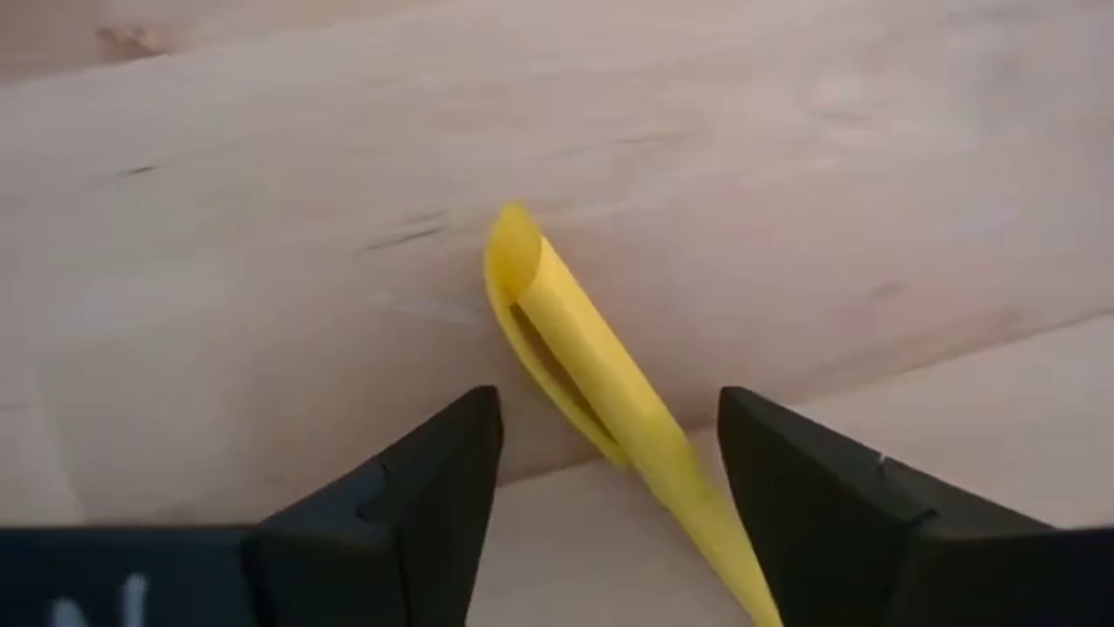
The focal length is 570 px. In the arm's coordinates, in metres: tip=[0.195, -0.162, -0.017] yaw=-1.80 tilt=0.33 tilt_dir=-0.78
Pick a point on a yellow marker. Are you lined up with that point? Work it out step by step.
Yellow marker: pixel (592, 373)
Spot straight below the gripper: (613, 416)
Error right in the picture ≈ -0.007 m
Error up in the picture ≈ 0.011 m
Picture right, in the arm's axes = (cos(yaw), sin(yaw)) = (cos(-1.80), sin(-1.80)) = (-0.227, -0.974)
Picture up, in the arm's axes = (-sin(yaw), cos(yaw)) = (0.974, -0.227)
Move = error right · picture right + error up · picture up = -0.007 · (-0.227, -0.974) + 0.011 · (0.974, -0.227) = (0.012, 0.004) m
Goal = tip + move = (0.195, -0.162) + (0.012, 0.004) = (0.207, -0.158) m
Length of the move = √(0.012² + 0.004²) = 0.013 m
Lined up (within 0.02 m)? 0.013 < 0.02, so yes
